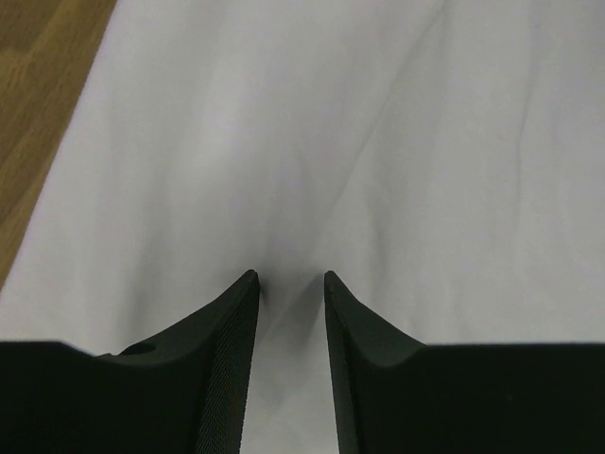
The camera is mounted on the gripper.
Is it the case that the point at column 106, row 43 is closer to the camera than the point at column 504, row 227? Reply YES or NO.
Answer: YES
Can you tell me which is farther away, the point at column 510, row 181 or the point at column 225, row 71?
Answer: The point at column 510, row 181 is further away.
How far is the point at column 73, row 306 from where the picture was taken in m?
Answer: Somewhere near 0.147 metres.
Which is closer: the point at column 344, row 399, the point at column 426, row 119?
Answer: The point at column 344, row 399 is in front.
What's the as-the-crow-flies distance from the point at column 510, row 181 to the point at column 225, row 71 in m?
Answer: Approximately 0.121 metres.
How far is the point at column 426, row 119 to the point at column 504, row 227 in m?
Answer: Around 0.057 metres, point to point.
